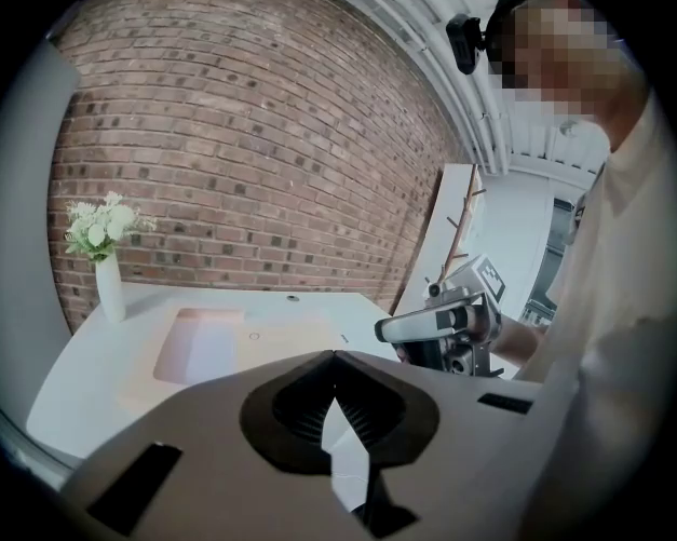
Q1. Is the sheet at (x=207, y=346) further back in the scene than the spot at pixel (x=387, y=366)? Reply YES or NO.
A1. YES

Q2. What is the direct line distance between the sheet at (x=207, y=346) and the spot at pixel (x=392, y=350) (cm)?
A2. approx. 58.0 centimeters

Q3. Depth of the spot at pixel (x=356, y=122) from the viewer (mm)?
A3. approx. 649 millimeters

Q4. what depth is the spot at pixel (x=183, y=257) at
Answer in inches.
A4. approx. 18.4 inches

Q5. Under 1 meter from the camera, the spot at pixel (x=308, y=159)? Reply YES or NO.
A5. YES

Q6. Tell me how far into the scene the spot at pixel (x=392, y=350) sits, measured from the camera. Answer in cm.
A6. approx. 54.4 centimeters

